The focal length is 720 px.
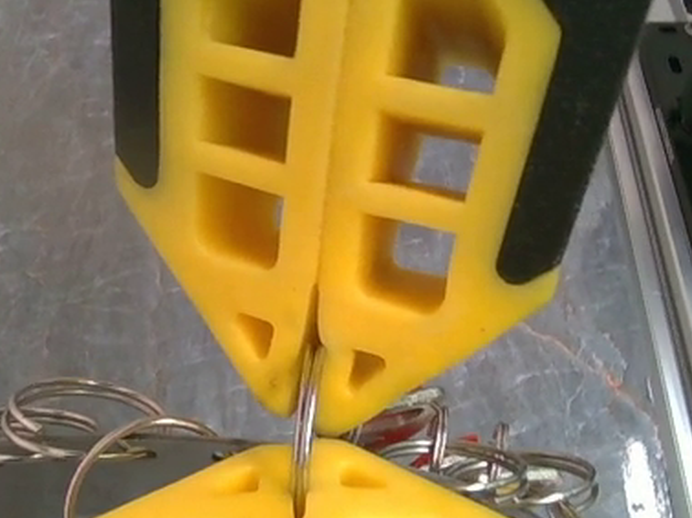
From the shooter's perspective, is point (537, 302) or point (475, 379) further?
point (475, 379)

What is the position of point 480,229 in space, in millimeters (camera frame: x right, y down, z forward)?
(13, -3, 74)

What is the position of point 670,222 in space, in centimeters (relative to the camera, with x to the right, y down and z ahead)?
(16.6, -1.9, 38.1)

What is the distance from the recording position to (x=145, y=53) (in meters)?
0.075

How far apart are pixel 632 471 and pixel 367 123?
0.915 ft

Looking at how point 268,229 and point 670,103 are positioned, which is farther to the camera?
point 670,103

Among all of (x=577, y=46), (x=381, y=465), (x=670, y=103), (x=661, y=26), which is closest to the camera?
(x=577, y=46)

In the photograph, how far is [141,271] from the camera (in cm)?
37.0

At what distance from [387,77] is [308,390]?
1.56 inches

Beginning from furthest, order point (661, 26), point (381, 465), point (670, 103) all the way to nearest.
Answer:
point (661, 26) > point (670, 103) > point (381, 465)

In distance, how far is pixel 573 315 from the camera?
35.1 centimetres

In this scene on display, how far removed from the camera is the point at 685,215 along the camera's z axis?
0.382m

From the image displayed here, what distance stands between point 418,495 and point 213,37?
0.053m

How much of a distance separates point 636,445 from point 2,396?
0.281 metres

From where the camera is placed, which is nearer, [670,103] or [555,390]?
[555,390]

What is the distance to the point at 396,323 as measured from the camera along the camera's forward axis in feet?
0.267

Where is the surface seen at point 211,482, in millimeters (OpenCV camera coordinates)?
(-15, 25, 81)

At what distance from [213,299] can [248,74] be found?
28 mm

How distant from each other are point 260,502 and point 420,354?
2.3 cm

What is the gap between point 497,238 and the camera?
2.89 inches

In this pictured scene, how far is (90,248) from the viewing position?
380 millimetres

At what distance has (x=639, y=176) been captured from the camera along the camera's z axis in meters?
0.406

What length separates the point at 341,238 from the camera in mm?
79
